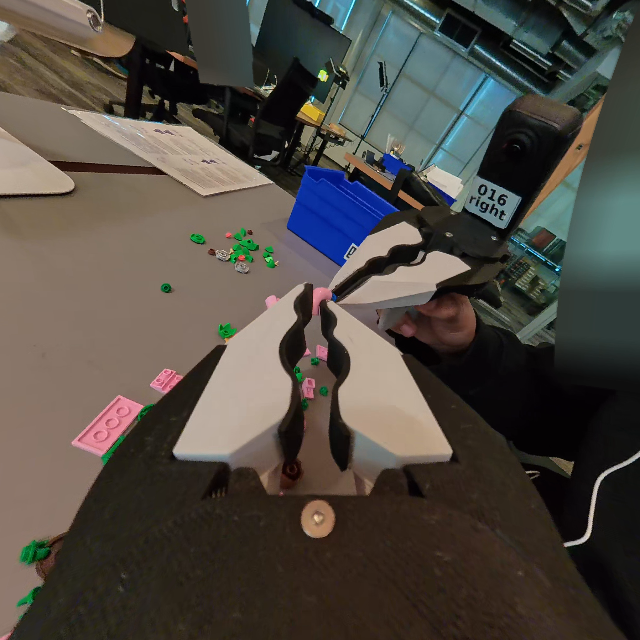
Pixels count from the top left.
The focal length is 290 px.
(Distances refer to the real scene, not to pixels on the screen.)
straight-line distance the point at (27, 488) to the point at (486, 57) ... 669.5 cm.
more distant of the point at (27, 488) / the point at (136, 405) ... The point at (136, 405).
real distance the point at (136, 405) to the point at (137, 451) ... 12.6 cm.
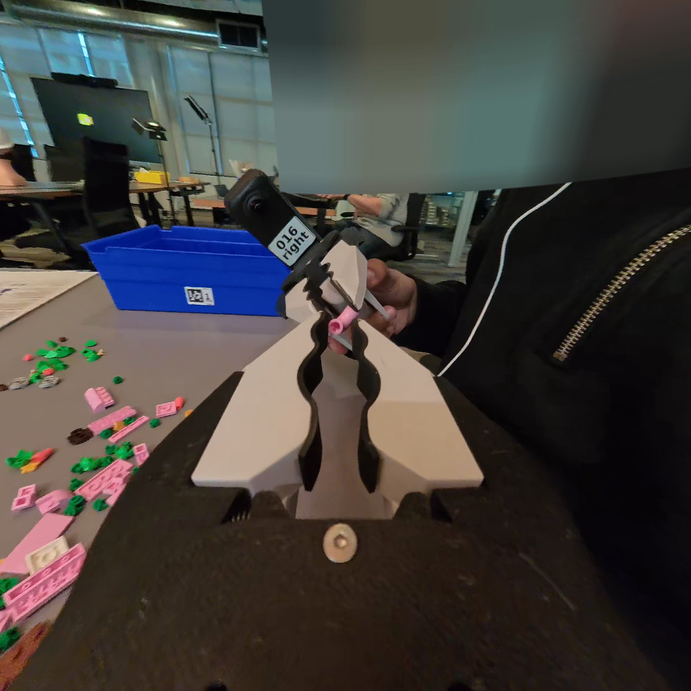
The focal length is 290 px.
straight-line distance the point at (98, 345) to the point at (626, 212) ... 53.9 cm.
more distant of the point at (77, 108) / the point at (232, 213) ... The point at (77, 108).
real distance the point at (77, 108) to the point at (229, 6) ... 266.6 cm.
